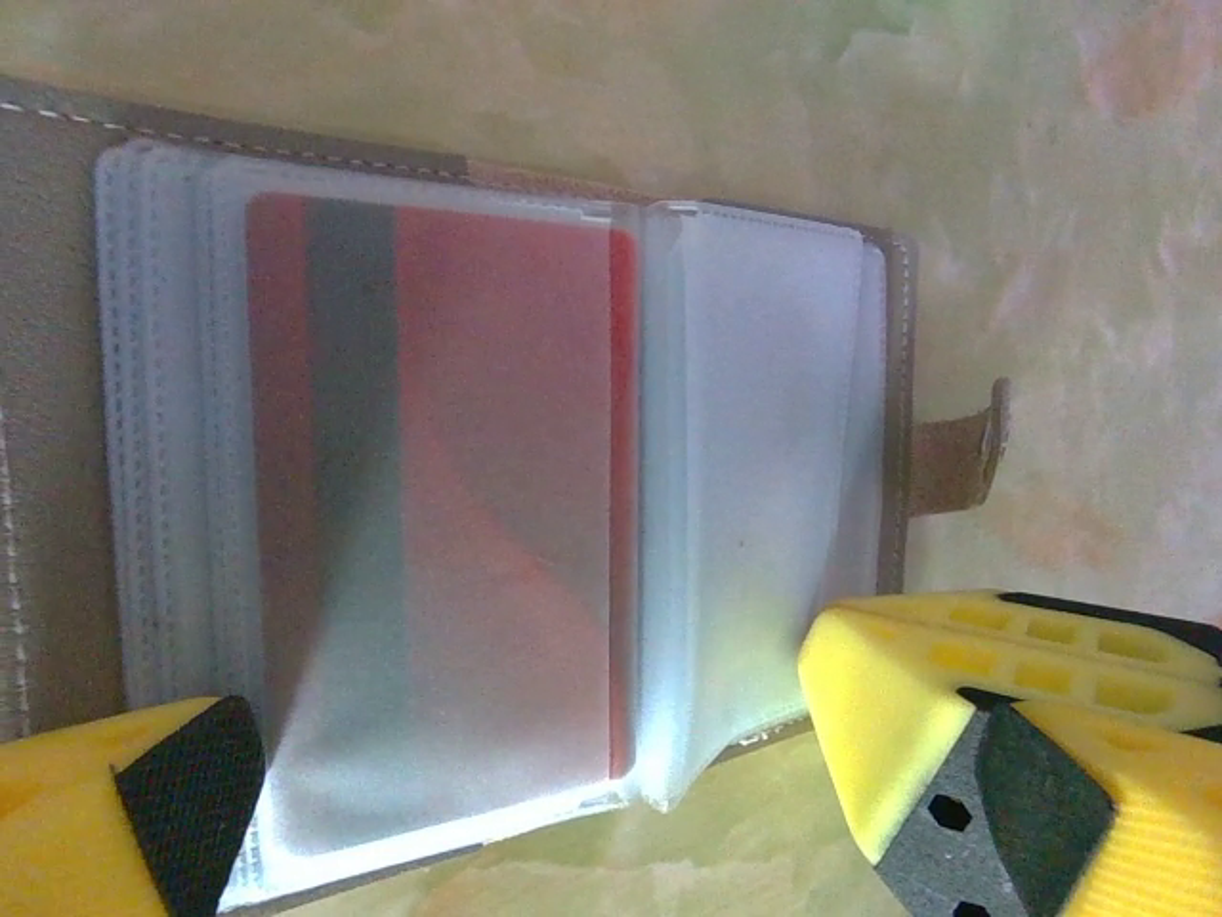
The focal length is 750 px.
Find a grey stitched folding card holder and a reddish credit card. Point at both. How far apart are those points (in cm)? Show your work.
Grey stitched folding card holder: pixel (489, 469), depth ≈ 10.6 cm
Reddish credit card: pixel (443, 358), depth ≈ 10.2 cm
Gap in the image plane ≈ 1.6 cm
Depth gap = 10.6 - 10.2 = 0.4 cm
Total distance = sqrt(gap in the image plane^2 + depth gap^2) = sqrt(1.6^2 + 0.4^2) = 1.6 cm
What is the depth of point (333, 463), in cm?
9.5
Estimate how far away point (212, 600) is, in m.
0.089
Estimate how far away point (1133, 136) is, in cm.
22.3
